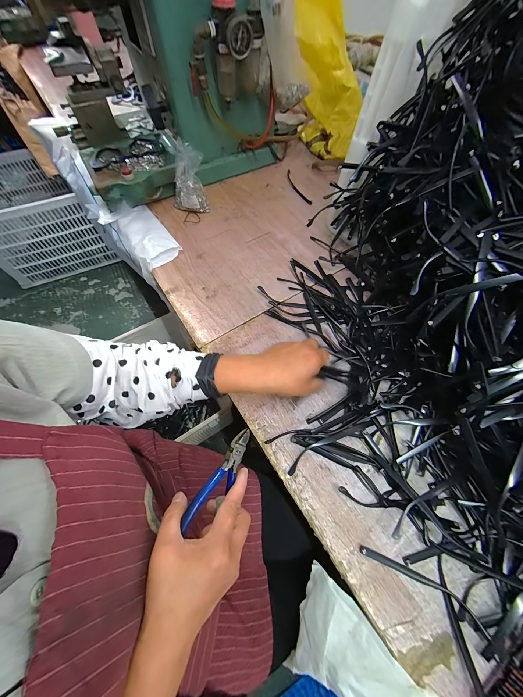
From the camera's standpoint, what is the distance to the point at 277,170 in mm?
644

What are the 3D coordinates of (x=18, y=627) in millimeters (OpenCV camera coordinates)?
(-135, 155, 141)

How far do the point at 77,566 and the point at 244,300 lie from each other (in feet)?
1.245

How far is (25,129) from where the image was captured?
121.1 centimetres

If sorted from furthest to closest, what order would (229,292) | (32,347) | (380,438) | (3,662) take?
(229,292), (380,438), (32,347), (3,662)

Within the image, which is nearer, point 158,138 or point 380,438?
point 380,438

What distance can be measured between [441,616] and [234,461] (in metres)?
0.281

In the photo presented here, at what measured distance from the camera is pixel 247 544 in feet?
1.189

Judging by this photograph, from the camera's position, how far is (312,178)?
632 mm

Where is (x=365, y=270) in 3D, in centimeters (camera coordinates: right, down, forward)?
(19.9, -15.0, 48.7)

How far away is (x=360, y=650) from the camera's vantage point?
0.924ft

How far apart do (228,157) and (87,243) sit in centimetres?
111.8

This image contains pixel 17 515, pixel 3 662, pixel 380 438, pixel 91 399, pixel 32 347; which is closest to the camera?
pixel 3 662

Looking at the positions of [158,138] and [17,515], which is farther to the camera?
[158,138]

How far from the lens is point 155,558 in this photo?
0.696ft

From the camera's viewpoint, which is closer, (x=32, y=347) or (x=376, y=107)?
(x=32, y=347)

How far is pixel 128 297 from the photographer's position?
1370 millimetres

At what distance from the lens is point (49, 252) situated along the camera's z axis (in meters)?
1.291

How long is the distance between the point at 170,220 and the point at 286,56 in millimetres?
346

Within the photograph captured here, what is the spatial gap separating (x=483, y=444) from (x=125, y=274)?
1.617 m

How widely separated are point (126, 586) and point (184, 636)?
0.194 feet

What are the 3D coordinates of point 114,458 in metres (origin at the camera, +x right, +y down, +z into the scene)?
(-0.139, 0.104, 0.239)

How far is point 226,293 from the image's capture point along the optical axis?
0.465 metres
